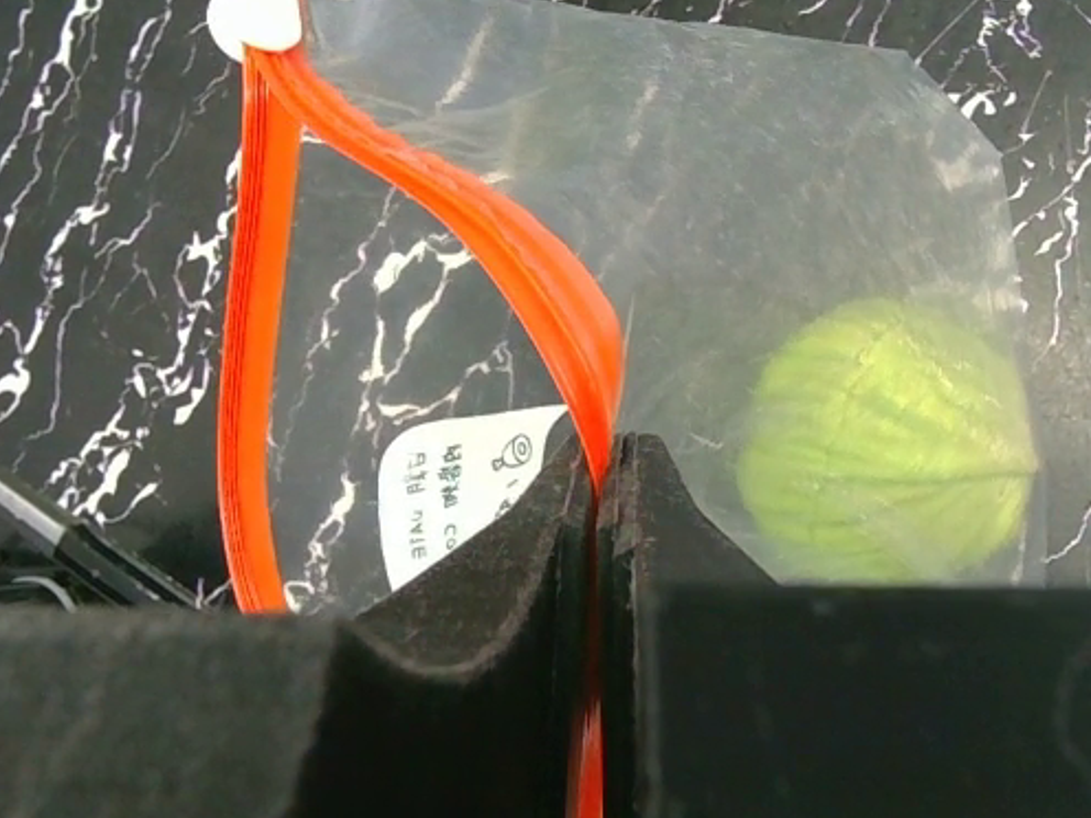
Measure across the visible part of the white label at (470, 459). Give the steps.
Real size ≈ 9.7 cm
Edge pixels: (378, 526), (545, 406)
Apparent size = √((545 - 378)² + (526 - 406)²) = 206 px
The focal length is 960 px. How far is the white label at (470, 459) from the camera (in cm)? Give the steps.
Depth = focal length · real size / apparent size = 960 · 9.7 / 206 = 45.2 cm
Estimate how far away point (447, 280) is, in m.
0.438
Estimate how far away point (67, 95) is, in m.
0.524
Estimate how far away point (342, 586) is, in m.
0.438
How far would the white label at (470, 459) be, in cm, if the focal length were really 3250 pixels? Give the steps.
Depth = focal length · real size / apparent size = 3250 · 9.7 / 206 = 153.0 cm
